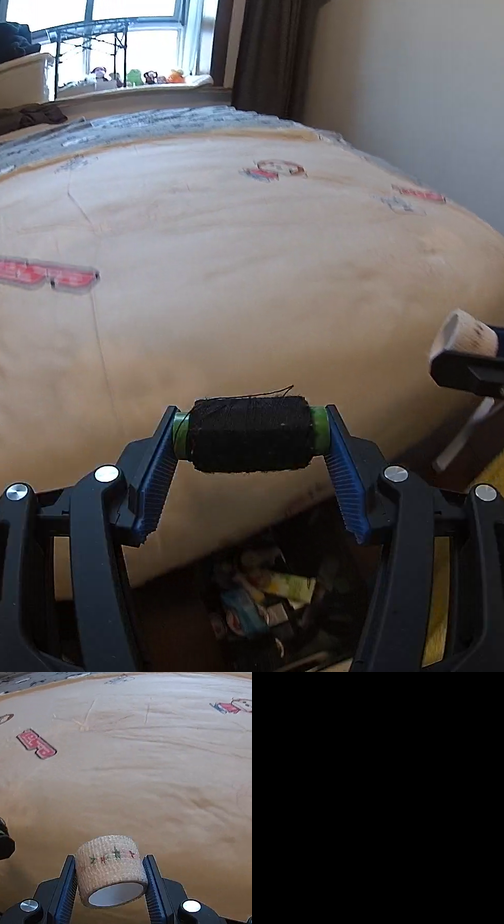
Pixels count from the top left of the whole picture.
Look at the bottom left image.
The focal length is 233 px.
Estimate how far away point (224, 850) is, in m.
0.162
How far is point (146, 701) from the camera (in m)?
0.422
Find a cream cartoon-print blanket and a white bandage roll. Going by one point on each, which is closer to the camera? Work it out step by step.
Cream cartoon-print blanket: pixel (184, 784), depth ~ 22.0 cm
White bandage roll: pixel (110, 873), depth ~ 9.8 cm
Depths: 9.8 < 22.0
Closer to the camera: white bandage roll
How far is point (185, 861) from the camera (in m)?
0.168
